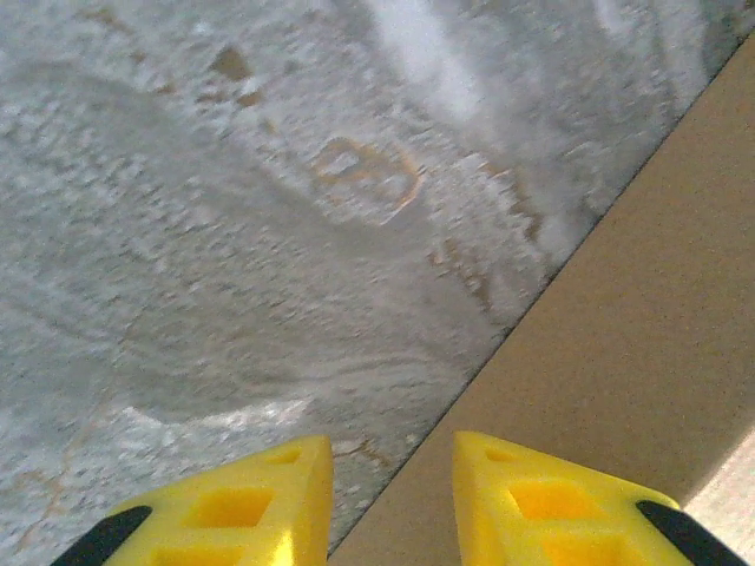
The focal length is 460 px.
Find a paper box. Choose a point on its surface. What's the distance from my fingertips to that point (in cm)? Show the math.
Where the fingertips would meet: at (389, 457), depth ≈ 9.3 cm
Paper box: at (643, 354), depth ≈ 9.5 cm
Ahead = object depth - fingertip depth = 9.5 - 9.3 = 0.2 cm
Right of the fingertips ≈ 5.3 cm
Down from the fingertips ≈ -2.0 cm
Total distance = √(ahead² + right² + down²) = √(0.2² + 5.3² + (-2.0)²) = 5.7 cm
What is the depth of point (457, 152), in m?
0.093
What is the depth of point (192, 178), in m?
0.076
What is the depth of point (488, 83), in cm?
9.0
